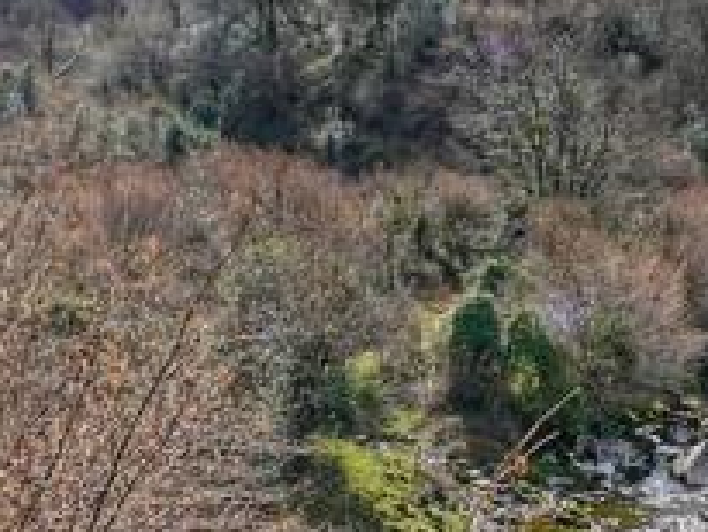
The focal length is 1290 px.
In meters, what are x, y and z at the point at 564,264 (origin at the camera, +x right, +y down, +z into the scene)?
(5.41, -0.05, 32.86)

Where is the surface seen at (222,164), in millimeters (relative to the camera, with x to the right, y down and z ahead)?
(-3830, -3085, 38990)

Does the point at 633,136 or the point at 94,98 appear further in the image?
the point at 94,98

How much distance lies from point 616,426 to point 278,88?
36.3 meters

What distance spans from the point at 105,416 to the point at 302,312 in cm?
1734

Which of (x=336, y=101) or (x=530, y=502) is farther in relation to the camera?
(x=336, y=101)

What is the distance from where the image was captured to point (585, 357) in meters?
30.0

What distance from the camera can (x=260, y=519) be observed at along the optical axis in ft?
63.3

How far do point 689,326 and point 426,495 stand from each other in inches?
546

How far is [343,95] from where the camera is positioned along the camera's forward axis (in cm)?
6029

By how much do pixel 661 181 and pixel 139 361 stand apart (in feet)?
111

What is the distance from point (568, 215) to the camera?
3715cm

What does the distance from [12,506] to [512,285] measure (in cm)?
2667

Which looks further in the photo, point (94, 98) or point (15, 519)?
point (94, 98)

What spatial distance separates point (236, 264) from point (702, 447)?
10287 mm

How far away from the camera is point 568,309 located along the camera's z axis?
30.7 m

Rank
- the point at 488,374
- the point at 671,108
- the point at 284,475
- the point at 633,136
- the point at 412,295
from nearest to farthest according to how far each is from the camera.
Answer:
the point at 284,475
the point at 488,374
the point at 412,295
the point at 633,136
the point at 671,108

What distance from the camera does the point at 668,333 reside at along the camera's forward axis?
1255 inches

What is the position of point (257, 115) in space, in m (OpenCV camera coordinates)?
(-4.42, -7.05, 60.57)

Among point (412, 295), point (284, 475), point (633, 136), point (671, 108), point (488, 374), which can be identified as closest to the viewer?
point (284, 475)

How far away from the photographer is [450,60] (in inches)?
2422

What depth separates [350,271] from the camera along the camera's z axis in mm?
27391

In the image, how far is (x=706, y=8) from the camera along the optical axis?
58738mm
